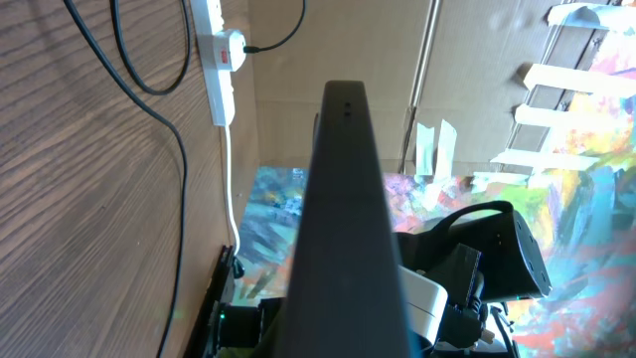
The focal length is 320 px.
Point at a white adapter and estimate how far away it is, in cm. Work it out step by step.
Pixel: (220, 44)
Edge pixels: (202, 64), (245, 55)
Apparent size = √((245 − 202)² + (64 − 55)²) = 44 px
Real size ≈ 6.4 cm
Distance = focal length × real size ÷ apparent size = 320 × 6.4 ÷ 44 = 46.5 cm
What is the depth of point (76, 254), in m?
0.238
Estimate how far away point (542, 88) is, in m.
0.852
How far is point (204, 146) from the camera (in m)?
0.501
